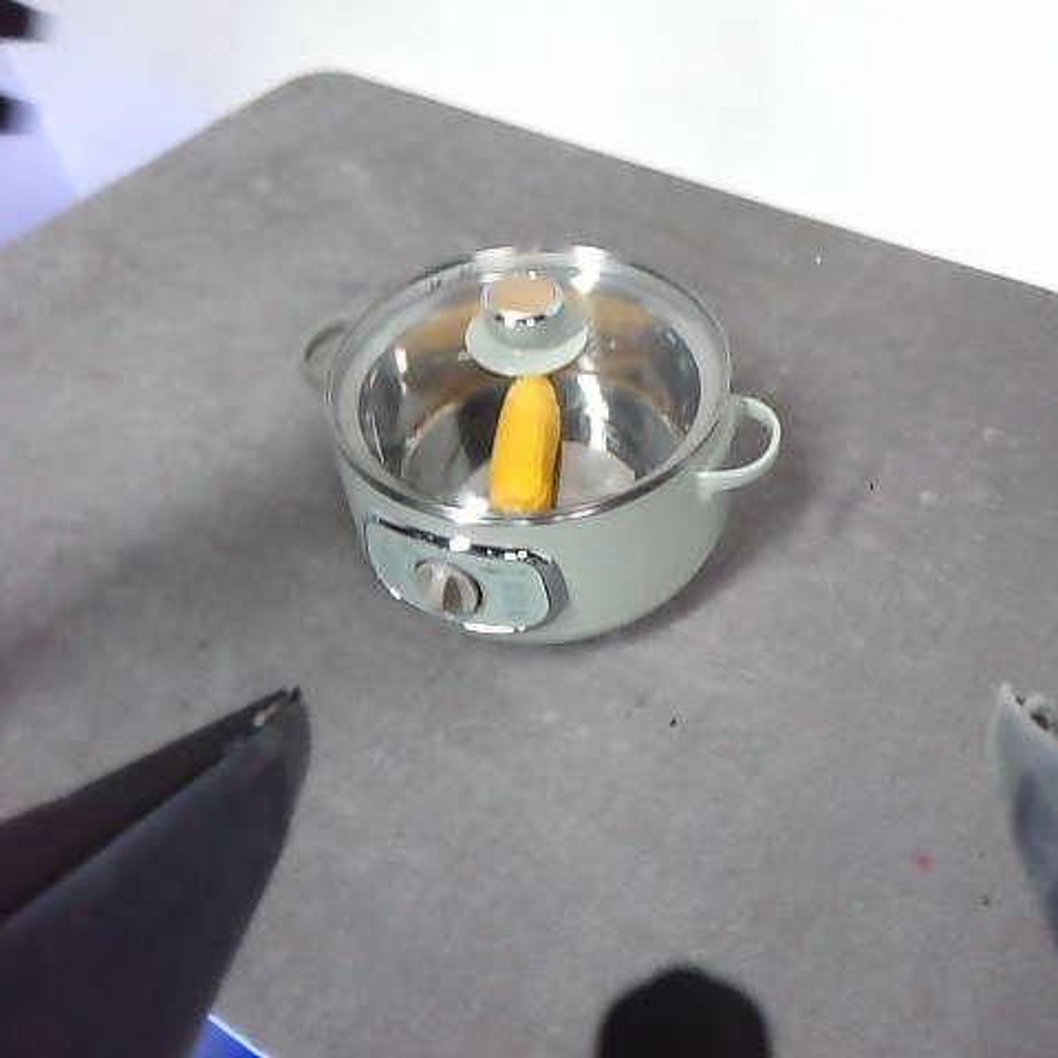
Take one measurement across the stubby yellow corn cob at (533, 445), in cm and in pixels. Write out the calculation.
Physical span ≈ 4.4 cm
Endpoints: (493, 441), (561, 448)
Span in pixels = √((561 - 493)² + (448 - 441)²) = 68 px
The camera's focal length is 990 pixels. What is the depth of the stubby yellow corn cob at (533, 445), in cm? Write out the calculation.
Depth = focal length · physical span / span in pixels = 990 · 4.4 / 68 = 64.1 cm
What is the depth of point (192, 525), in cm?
68.5
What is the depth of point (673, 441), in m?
0.64
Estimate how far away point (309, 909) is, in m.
0.53
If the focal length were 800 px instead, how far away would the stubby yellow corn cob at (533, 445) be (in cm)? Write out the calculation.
Depth = focal length · physical span / span in pixels = 800 · 4.4 / 68 = 51.8 cm
